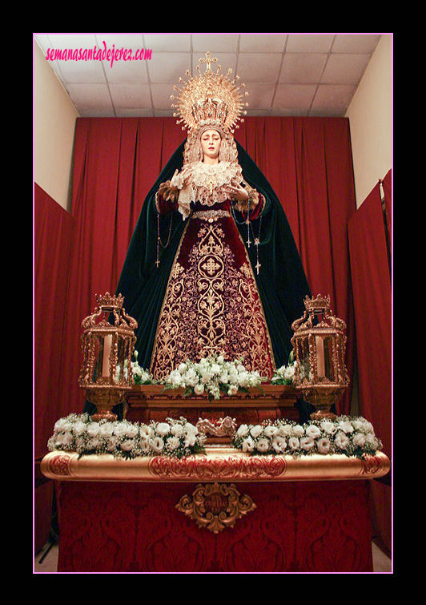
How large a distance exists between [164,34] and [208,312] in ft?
8.15

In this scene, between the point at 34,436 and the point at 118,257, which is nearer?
the point at 34,436

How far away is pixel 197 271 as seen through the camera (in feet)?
10.0

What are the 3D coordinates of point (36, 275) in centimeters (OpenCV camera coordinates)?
(-142, -22, 359)

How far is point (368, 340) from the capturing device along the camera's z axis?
3758mm

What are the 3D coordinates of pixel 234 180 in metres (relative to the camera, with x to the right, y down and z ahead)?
(0.15, -0.86, 3.14)

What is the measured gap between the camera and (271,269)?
3.27 metres

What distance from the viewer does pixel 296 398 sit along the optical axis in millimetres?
2604

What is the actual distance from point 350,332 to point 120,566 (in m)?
2.89

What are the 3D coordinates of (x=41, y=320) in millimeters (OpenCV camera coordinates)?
(-1416, 152, 3672)

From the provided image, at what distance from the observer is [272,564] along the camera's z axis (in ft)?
6.74

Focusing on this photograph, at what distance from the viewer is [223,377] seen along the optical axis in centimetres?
243

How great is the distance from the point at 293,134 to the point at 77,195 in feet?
7.68

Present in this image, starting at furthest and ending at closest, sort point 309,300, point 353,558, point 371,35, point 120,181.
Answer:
point 120,181, point 371,35, point 309,300, point 353,558

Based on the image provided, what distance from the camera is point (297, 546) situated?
207 centimetres

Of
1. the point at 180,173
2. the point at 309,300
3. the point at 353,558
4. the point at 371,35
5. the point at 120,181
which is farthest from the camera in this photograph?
the point at 120,181

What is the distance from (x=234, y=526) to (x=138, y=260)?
6.27ft

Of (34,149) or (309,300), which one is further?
(34,149)

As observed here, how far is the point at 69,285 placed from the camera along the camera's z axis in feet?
14.1

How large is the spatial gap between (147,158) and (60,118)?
0.91m

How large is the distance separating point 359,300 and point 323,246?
72cm

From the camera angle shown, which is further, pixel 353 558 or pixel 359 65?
pixel 359 65

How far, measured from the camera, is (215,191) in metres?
3.13
